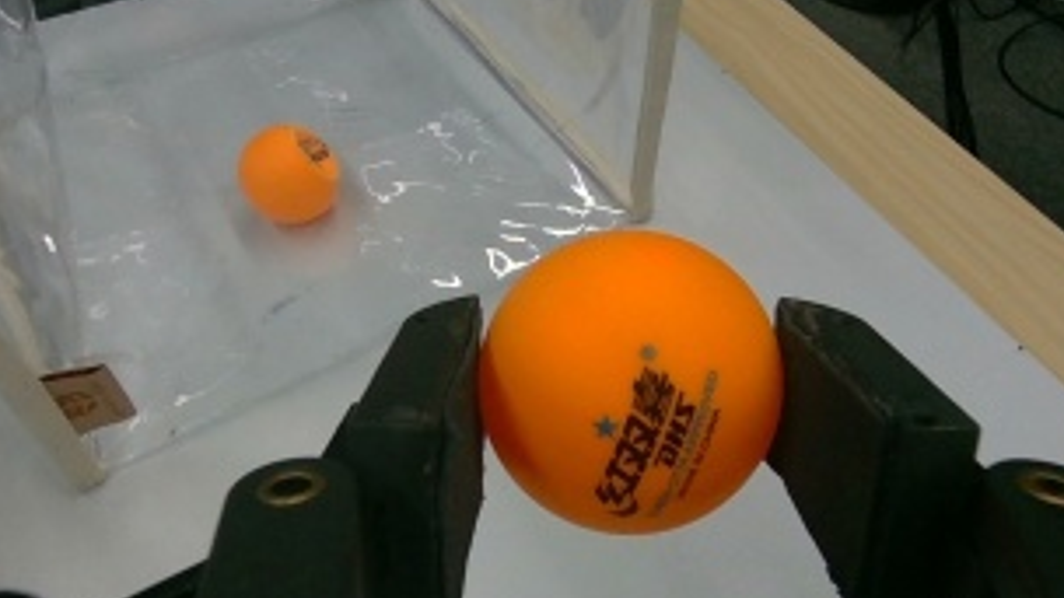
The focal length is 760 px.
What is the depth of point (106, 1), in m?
0.396
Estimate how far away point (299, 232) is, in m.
0.330
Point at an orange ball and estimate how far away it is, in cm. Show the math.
Location: (285, 166)
Edges: (239, 174), (337, 174)
Span in the image = 337 - 239 = 98 px
Physical span ≈ 3.8 cm
Distance = focal length × physical span / span in the image = 760 × 3.8 / 98 = 29.5 cm
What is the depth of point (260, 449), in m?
0.276
